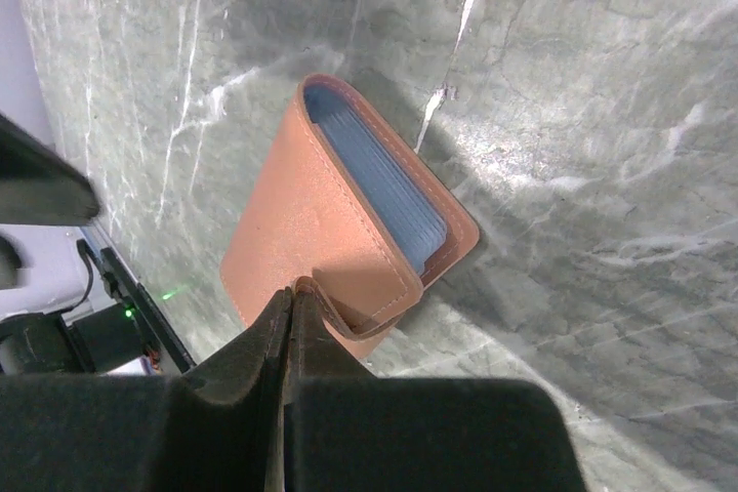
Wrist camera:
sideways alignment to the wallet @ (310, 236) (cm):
0.5 right
